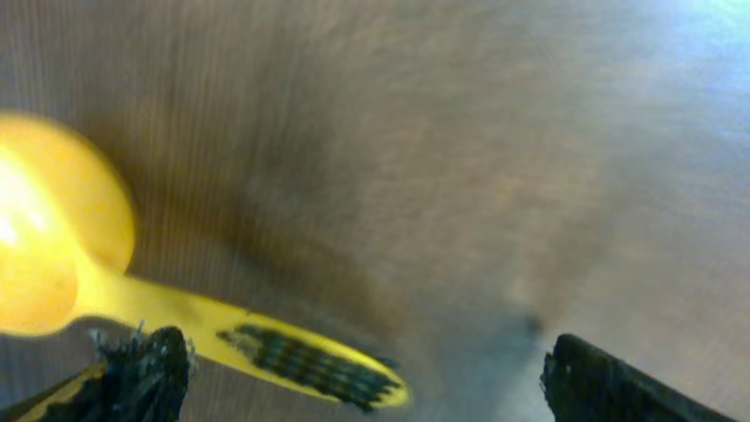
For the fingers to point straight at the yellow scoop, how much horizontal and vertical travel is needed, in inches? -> left: 3.8; up: 0.2
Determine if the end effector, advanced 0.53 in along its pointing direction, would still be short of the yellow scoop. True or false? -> true
